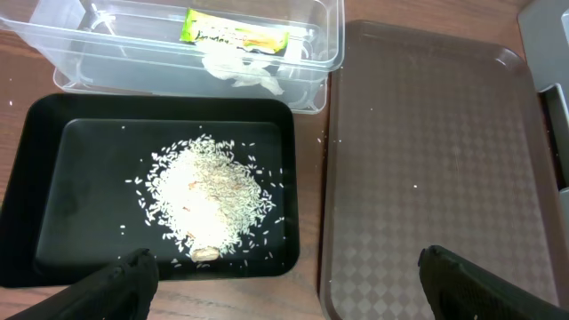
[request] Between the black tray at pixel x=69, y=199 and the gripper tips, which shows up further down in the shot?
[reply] the gripper tips
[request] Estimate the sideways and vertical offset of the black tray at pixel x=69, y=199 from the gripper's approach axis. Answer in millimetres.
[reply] left by 229 / down by 98
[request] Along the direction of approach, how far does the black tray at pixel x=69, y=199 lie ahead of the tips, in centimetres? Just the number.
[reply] 18.1
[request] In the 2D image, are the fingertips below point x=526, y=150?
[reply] yes
